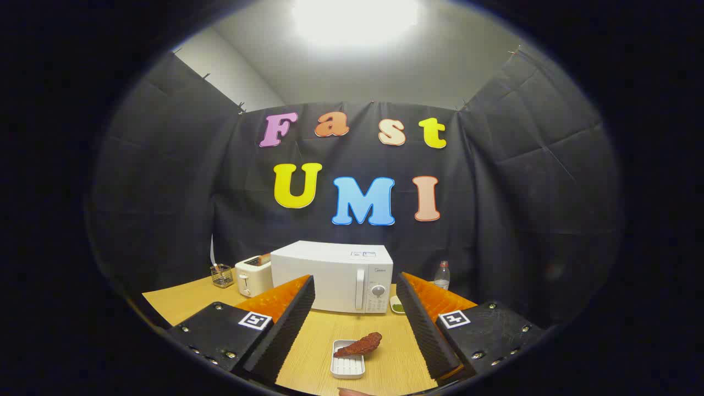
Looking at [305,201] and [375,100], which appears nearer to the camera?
[305,201]

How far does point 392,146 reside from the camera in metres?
1.013

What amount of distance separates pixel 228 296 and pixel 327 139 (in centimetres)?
107.9

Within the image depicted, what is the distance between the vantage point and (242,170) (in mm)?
980

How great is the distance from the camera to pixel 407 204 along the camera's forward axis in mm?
940

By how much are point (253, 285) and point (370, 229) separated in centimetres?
63.3

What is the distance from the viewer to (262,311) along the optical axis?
0.080 m

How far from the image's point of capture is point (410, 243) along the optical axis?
89.8 centimetres

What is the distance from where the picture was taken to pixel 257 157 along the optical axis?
1018 mm

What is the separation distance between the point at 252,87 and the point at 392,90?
1.828 metres

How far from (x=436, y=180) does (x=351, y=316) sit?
2.922ft

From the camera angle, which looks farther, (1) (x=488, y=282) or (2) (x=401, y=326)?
(1) (x=488, y=282)

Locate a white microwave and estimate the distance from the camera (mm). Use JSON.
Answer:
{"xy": [335, 275], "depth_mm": 490}

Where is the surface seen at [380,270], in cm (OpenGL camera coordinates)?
(6.7, -21.3, -48.1)

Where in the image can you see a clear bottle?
(441, 275)

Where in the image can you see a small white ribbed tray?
[348, 364]

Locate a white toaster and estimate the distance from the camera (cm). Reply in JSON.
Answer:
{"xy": [253, 275], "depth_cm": 49.7}

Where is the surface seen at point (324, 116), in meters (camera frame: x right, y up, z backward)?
(-0.226, 0.695, -1.079)

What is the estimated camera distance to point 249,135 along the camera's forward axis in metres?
1.040

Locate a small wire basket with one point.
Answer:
[221,275]

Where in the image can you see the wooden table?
(187, 302)

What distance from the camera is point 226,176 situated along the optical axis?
3.118ft

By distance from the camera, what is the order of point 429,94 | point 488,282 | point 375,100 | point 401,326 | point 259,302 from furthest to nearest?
point 429,94 > point 375,100 > point 488,282 > point 401,326 > point 259,302
